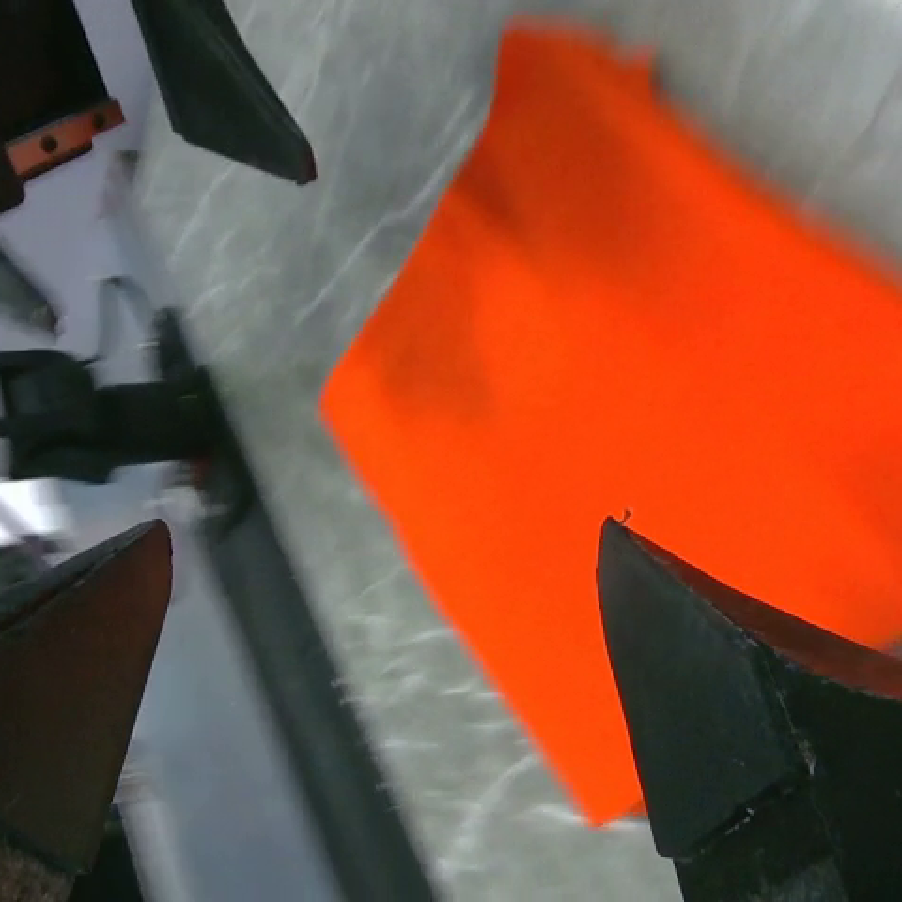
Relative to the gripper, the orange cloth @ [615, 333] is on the right.
